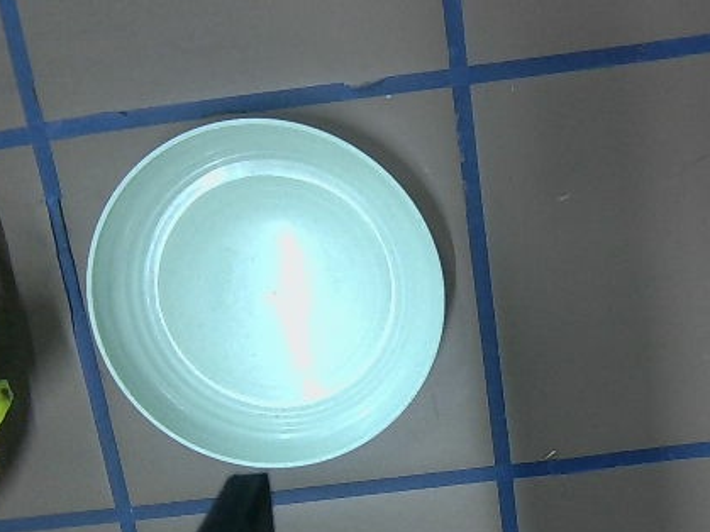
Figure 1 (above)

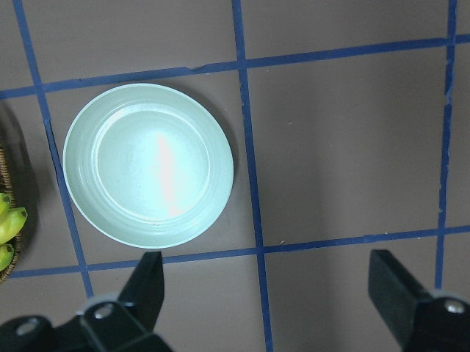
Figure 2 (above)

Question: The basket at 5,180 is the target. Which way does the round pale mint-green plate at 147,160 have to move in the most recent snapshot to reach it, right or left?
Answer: Left.

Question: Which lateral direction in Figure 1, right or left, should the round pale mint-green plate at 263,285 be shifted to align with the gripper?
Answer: Right.

